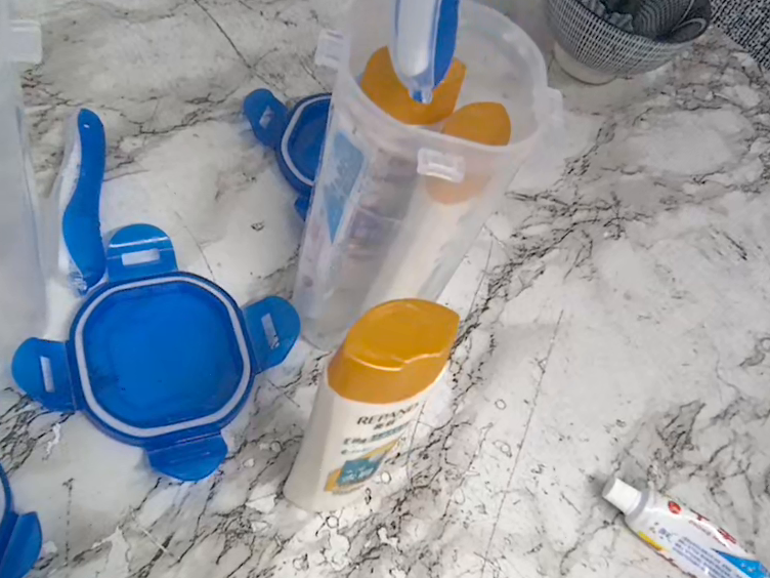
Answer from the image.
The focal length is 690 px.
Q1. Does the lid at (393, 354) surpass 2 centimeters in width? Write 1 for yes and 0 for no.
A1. 1

